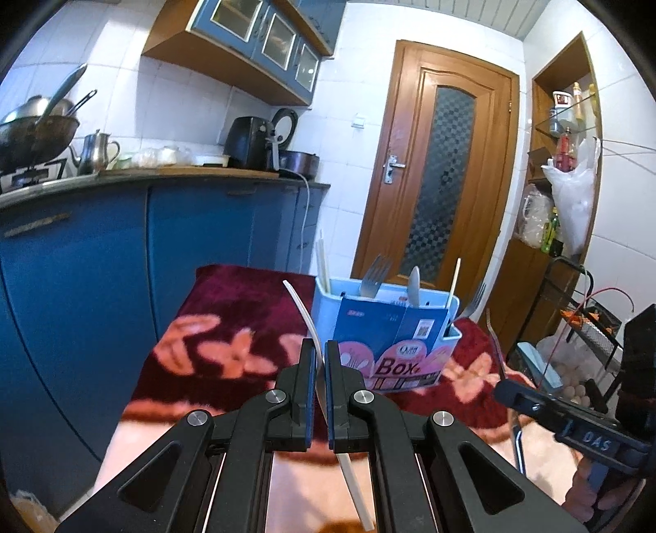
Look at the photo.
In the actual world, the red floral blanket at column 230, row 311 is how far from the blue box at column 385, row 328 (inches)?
~10 inches
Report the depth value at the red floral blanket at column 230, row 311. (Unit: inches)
Depth: 15 inches.
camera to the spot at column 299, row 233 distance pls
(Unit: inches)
Estimated at 56 inches.
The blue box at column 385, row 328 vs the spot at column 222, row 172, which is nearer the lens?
The blue box at column 385, row 328 sits closer.
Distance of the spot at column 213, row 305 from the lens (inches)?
Its depth is about 15 inches.
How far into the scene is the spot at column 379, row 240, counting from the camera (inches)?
It's roughly 61 inches from the lens.
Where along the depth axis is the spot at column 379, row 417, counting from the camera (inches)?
I'd say 3 inches.
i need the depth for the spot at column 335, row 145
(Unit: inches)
57 inches from the camera.
